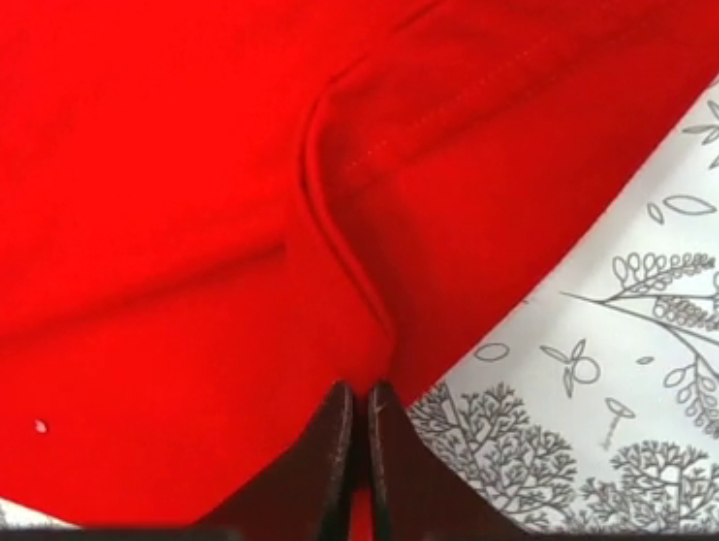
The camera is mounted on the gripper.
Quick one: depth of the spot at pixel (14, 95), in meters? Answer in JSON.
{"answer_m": 0.188}
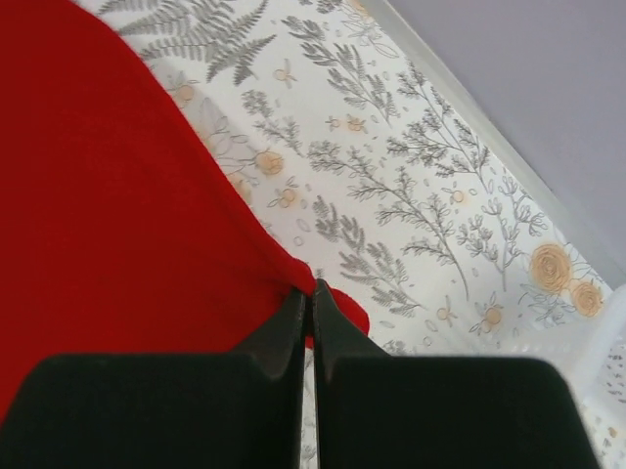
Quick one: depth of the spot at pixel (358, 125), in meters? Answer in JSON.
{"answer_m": 0.281}
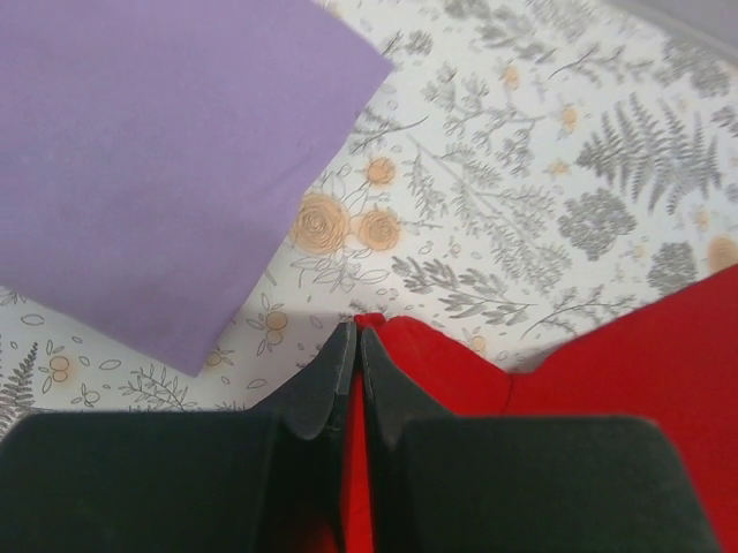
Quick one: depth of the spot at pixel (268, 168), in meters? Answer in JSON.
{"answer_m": 0.257}
